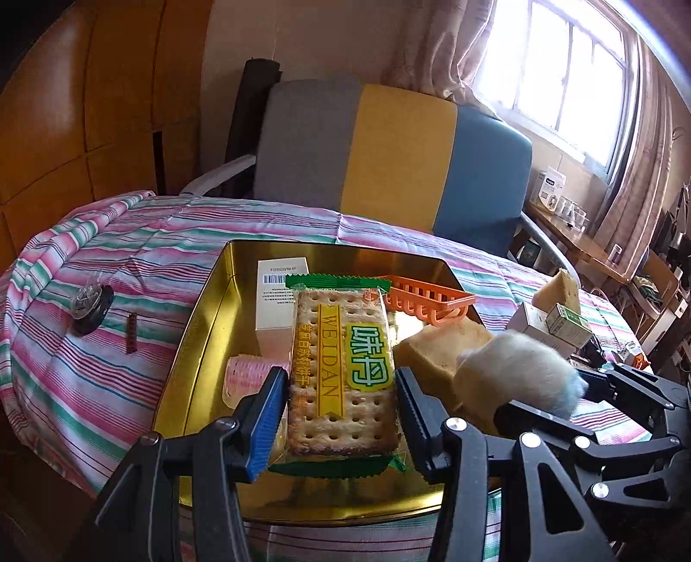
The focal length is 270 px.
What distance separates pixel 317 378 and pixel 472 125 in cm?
107.9

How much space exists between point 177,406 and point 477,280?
0.439m

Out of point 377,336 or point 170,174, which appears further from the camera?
point 170,174

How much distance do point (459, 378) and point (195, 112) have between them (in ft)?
5.125

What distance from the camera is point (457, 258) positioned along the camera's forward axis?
0.436m

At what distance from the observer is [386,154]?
2.781ft

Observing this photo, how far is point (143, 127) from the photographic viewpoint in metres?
0.681

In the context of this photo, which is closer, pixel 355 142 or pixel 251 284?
pixel 251 284

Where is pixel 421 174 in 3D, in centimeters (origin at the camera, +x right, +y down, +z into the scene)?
(30.0, -46.5, 86.2)

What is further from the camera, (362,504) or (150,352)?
(150,352)

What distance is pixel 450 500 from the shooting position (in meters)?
0.047

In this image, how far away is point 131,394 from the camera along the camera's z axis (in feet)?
0.582

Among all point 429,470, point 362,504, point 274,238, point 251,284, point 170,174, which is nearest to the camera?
point 429,470

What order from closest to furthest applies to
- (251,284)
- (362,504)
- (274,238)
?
1. (362,504)
2. (251,284)
3. (274,238)

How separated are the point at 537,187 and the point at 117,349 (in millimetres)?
1584

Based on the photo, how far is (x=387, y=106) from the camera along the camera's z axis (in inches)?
30.21

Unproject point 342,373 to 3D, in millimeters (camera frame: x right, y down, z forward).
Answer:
(1, 29, 106)

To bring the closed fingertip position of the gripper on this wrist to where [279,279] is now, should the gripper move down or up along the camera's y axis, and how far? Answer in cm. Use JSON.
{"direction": "up", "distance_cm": 5.5}

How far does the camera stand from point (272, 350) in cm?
20.2

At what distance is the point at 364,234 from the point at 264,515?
0.412 meters

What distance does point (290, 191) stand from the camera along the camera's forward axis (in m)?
0.966

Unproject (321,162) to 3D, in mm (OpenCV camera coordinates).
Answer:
(-69, -519, 895)

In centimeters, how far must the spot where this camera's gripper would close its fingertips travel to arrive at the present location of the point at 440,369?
9.4

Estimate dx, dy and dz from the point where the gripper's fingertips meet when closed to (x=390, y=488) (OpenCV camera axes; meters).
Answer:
(0.038, 0.105, 0.031)

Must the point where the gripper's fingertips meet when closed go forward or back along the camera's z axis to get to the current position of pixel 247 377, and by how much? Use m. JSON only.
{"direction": "forward", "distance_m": 0.049}

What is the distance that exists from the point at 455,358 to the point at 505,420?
0.095 m

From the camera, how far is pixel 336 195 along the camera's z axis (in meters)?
0.949
